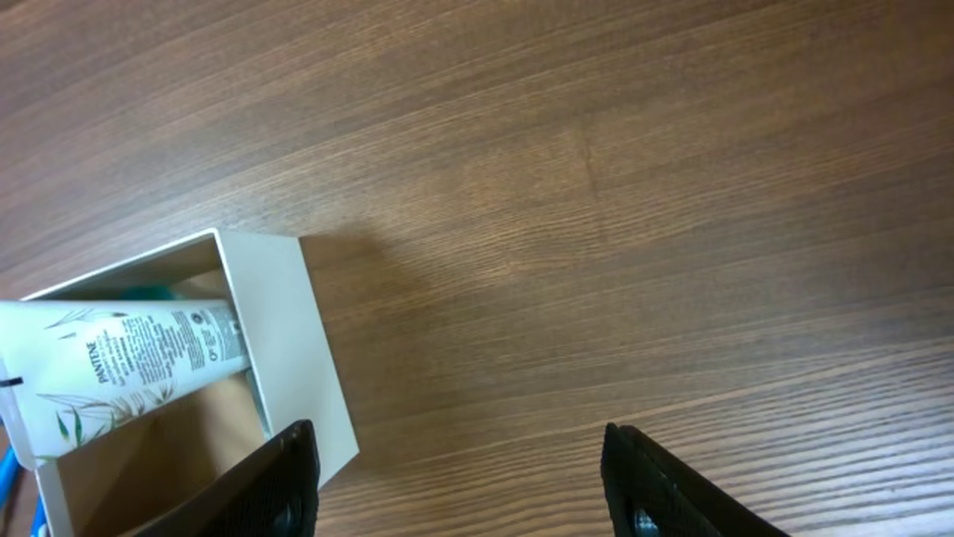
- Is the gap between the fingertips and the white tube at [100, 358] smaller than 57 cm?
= yes
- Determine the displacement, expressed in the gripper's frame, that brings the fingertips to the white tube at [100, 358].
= left: 18.5 cm, down: 6.8 cm, forward: 12.4 cm
